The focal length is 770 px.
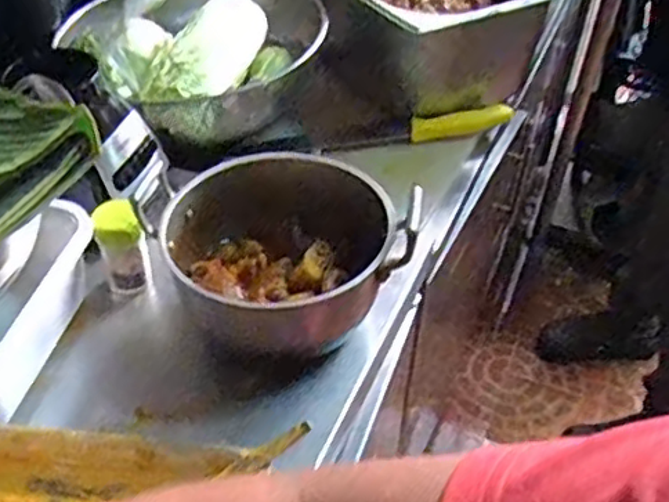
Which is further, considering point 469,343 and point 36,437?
point 469,343

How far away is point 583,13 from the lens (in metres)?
1.488

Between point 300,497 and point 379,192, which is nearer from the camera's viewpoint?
point 300,497

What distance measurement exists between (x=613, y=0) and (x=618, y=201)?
2.212ft

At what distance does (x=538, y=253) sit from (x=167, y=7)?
1.257 meters

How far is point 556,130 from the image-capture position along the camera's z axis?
1927 mm

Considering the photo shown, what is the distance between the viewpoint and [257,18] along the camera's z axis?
0.965 m

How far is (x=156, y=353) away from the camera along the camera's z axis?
761 millimetres

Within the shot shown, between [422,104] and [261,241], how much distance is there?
361mm

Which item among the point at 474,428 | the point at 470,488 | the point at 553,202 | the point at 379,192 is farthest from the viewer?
the point at 553,202

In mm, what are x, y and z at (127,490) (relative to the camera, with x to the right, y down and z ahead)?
(-157, 182, 562)

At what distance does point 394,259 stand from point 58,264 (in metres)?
0.297

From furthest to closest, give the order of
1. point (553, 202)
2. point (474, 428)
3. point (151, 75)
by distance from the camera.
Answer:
point (553, 202) > point (474, 428) > point (151, 75)

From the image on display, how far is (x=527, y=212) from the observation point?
200.9cm

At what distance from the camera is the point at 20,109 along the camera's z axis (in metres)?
0.616

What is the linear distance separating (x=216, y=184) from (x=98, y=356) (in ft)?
0.670

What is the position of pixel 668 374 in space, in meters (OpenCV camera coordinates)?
(0.677, 0.257, 1.670)

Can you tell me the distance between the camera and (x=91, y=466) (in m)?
0.563

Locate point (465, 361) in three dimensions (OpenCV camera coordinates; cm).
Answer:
(28.7, 25.0, 176.4)

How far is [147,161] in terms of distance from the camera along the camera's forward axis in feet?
2.689

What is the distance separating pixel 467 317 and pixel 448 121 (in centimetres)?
94.1

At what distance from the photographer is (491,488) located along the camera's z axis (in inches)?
9.90

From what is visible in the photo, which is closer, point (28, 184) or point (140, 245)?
point (28, 184)
